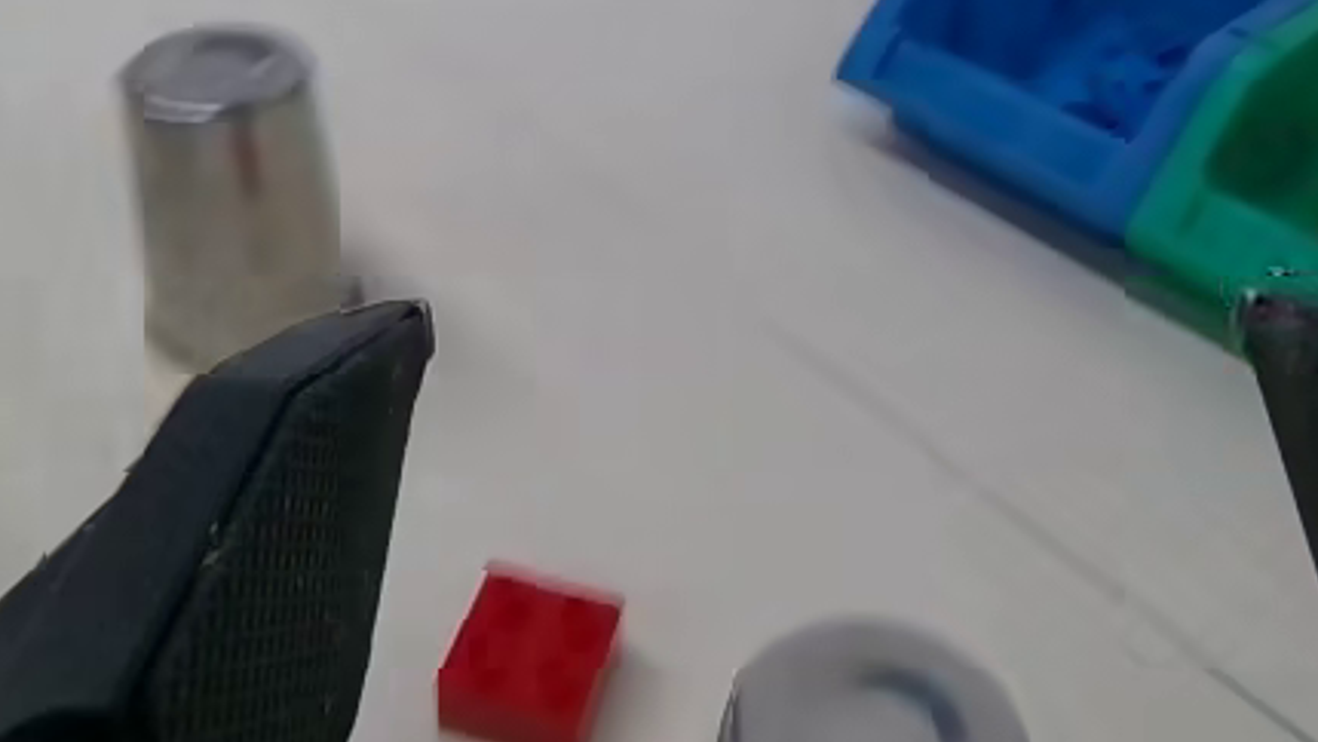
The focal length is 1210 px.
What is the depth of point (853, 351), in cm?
37.4
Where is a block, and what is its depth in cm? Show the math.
Position in the image: (531, 654)
Edges: (454, 642), (602, 683)
Span in the image = √((602 − 454)² + (683 − 642)²) = 154 px
True span ≈ 3.2 cm
Depth = focal length × true span / span in the image = 1210 × 3.2 / 154 = 25.1 cm
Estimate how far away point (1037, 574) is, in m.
0.313
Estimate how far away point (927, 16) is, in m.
0.469
